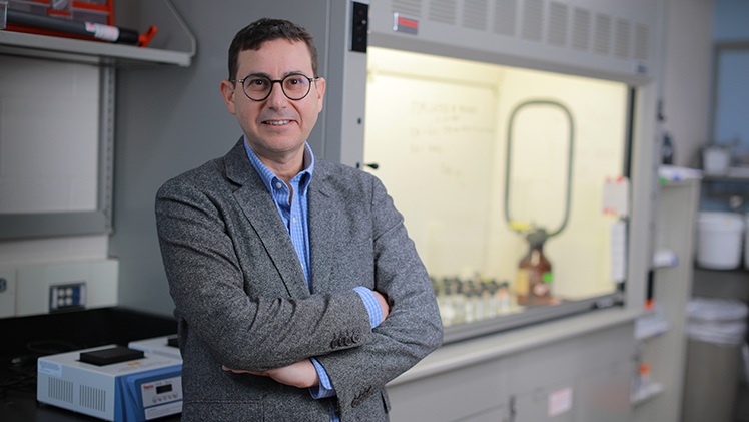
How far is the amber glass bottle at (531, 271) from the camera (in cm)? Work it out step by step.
Edge pixels: (534, 228), (533, 305)
Physical size ≈ 33.7 cm
Apparent size = sqrt((534 - 533)^2 + (305 - 228)^2) = 77 px
Focal length ≈ 640 px
Distance = focal length * physical size / apparent size = 640 * 33.7 / 77 = 280.1 cm
